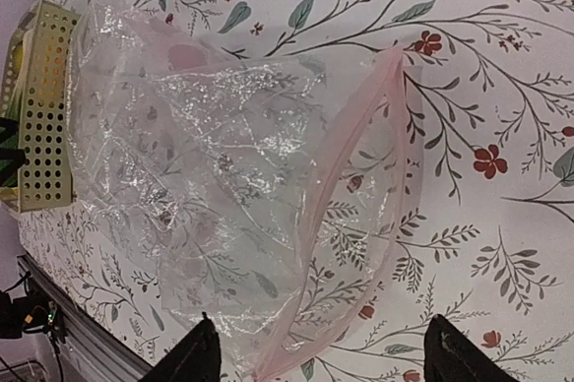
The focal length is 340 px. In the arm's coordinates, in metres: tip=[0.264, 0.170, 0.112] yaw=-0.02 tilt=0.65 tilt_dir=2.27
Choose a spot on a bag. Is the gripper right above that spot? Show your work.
Bag: at (246, 177)
Going straight down, the gripper lands at: (401, 257)
Error right in the picture ≈ -0.108 m
Error up in the picture ≈ 0.049 m
Picture right, in the arm's axes = (cos(yaw), sin(yaw)) = (cos(-0.02), sin(-0.02)) = (1.000, -0.020)
Picture up, in the arm's axes = (-sin(yaw), cos(yaw)) = (0.020, 1.000)
Move = error right × picture right + error up × picture up = -0.108 × (1.000, -0.020) + 0.049 × (0.020, 1.000) = (-0.107, 0.051) m
New position = tip + move = (0.264, 0.170) + (-0.107, 0.051) = (0.157, 0.221) m
Length of the move = √((-0.107)² + 0.051²) = 0.119 m
Lined up (within 0.02 m)? 0.119 ≥ 0.02, so no
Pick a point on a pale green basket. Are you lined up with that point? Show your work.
Pale green basket: at (44, 179)
Going straight down, the gripper lands at: (401, 257)
Error right in the picture ≈ -0.398 m
Error up in the picture ≈ 0.050 m
Picture right, in the arm's axes = (cos(yaw), sin(yaw)) = (cos(-0.02), sin(-0.02)) = (1.000, -0.020)
Picture up, in the arm's axes = (-sin(yaw), cos(yaw)) = (0.020, 1.000)
Move = error right × picture right + error up × picture up = -0.398 × (1.000, -0.020) + 0.050 × (0.020, 1.000) = (-0.397, 0.058) m
New position = tip + move = (0.264, 0.170) + (-0.397, 0.058) = (-0.133, 0.228) m
Length of the move = √((-0.397)² + 0.058²) = 0.401 m
Lined up (within 0.02 m)? 0.401 ≥ 0.02, so no
